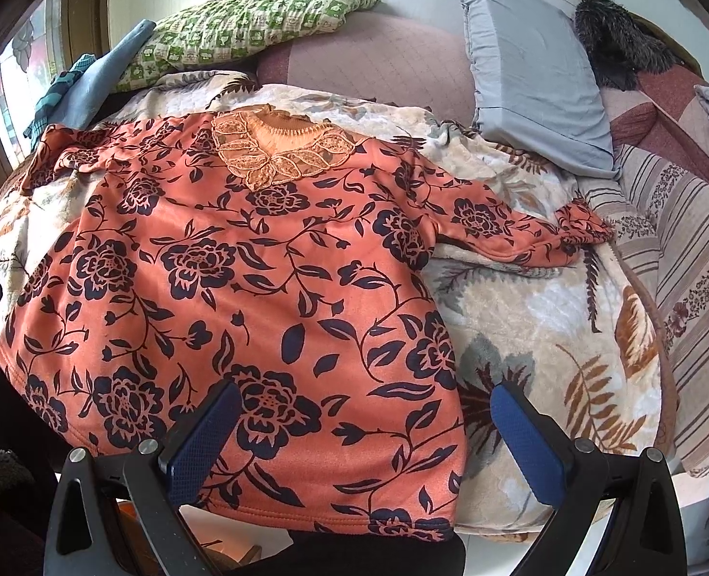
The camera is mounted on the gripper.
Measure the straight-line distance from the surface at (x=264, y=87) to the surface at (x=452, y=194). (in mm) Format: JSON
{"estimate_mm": 465}
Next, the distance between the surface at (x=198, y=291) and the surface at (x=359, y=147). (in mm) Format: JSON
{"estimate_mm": 280}
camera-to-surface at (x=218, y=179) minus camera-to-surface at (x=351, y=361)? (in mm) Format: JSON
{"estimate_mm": 99}
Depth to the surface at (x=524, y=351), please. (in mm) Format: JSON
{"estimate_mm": 265}
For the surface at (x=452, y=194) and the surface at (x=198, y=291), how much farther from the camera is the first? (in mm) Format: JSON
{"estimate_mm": 141}
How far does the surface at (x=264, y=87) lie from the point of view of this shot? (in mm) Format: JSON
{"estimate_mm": 508}
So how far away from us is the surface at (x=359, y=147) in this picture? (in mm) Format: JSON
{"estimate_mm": 376}
